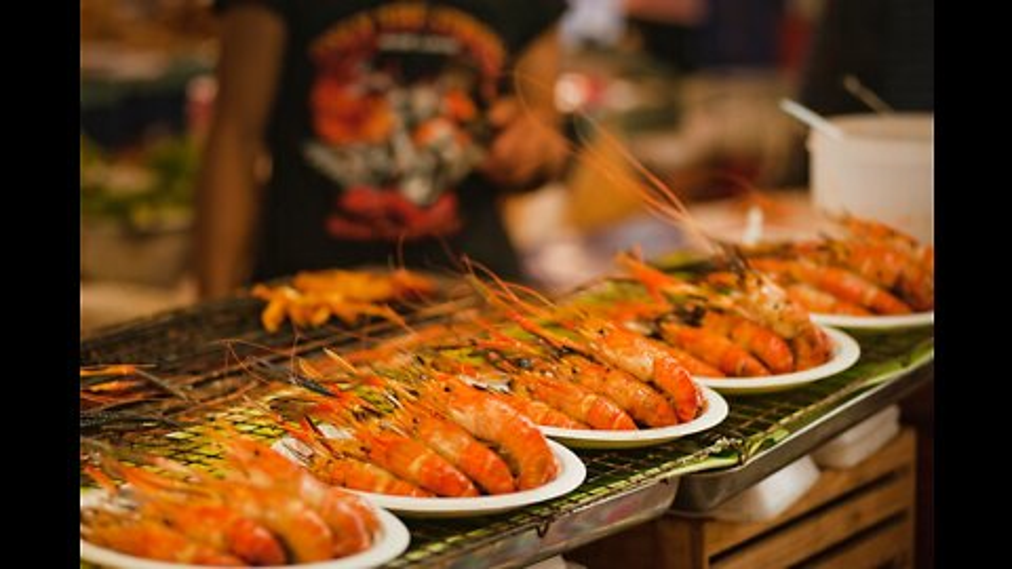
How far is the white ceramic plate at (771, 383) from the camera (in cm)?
260.2
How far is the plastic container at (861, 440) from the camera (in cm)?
285.7
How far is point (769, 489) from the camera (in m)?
2.465
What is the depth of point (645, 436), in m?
2.244
